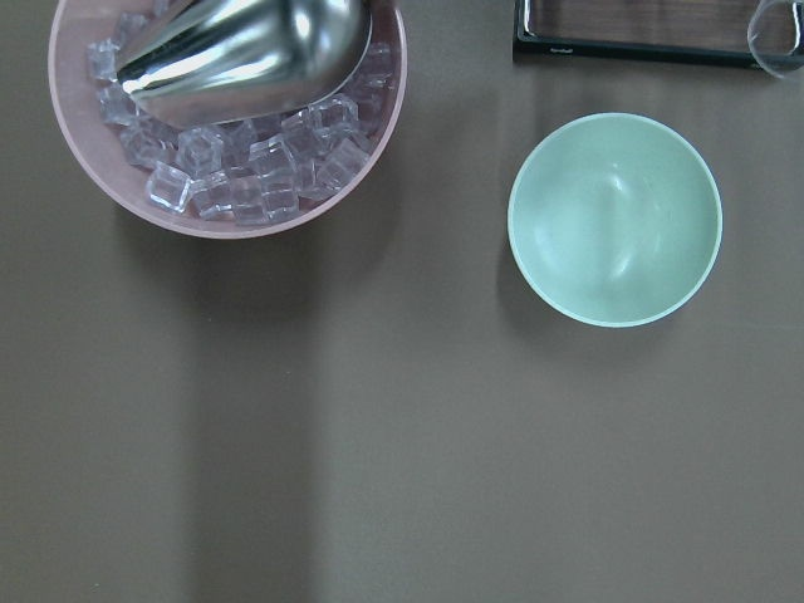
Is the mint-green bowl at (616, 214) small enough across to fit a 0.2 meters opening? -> yep
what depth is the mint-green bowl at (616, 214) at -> 0.418 meters
